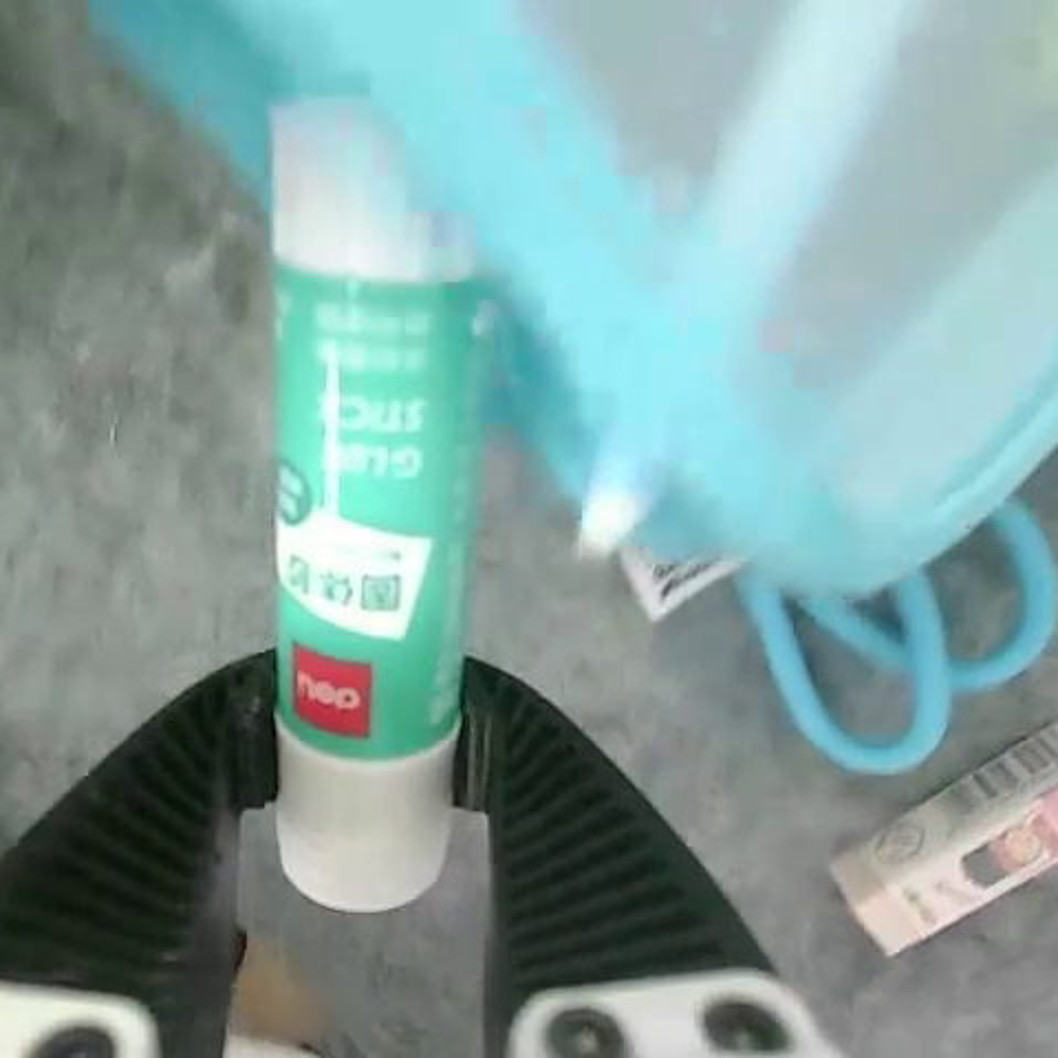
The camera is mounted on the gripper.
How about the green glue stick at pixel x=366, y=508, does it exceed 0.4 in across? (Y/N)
Y
